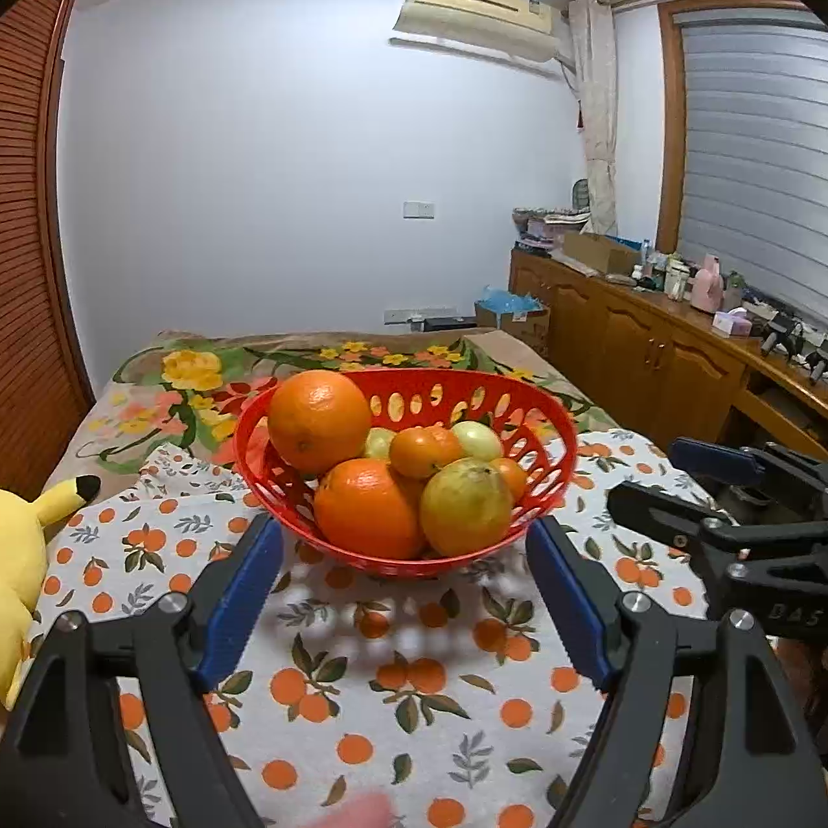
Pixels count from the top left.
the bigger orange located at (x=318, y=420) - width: 7.8 centimetres
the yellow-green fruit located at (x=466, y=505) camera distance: 22.7 centimetres
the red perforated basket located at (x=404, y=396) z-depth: 39.3 centimetres
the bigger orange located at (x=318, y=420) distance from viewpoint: 26.8 centimetres
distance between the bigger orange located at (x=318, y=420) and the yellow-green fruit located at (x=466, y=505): 11.4 centimetres
